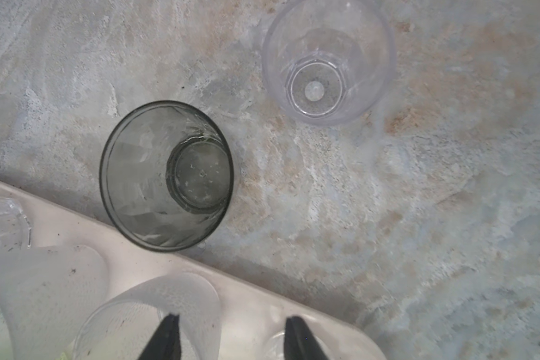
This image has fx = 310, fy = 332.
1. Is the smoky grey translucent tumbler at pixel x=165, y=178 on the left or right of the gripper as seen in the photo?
left
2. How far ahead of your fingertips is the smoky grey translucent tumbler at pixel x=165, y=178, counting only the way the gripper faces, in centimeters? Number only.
14.3
